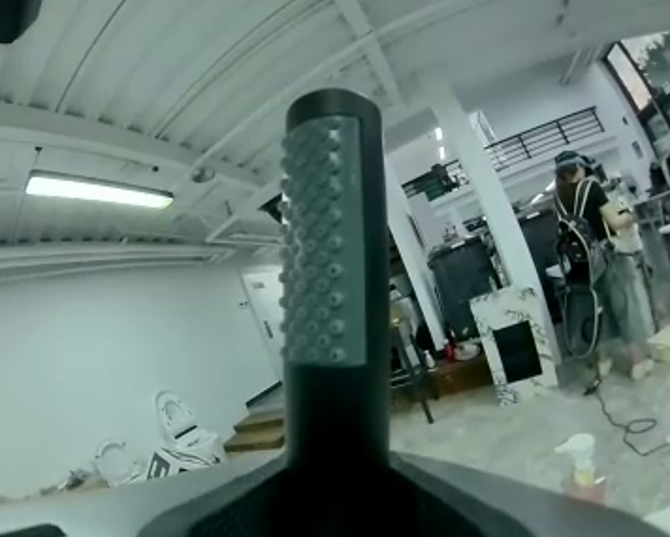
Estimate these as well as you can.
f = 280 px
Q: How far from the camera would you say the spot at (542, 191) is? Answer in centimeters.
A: around 691.8 cm
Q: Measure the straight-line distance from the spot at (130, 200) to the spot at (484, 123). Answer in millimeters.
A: around 8488 mm
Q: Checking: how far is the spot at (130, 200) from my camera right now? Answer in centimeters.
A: around 195.6 cm
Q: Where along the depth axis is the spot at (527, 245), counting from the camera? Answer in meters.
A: around 2.248 m
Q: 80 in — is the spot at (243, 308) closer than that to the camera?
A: no
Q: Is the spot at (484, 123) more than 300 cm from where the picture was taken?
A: yes
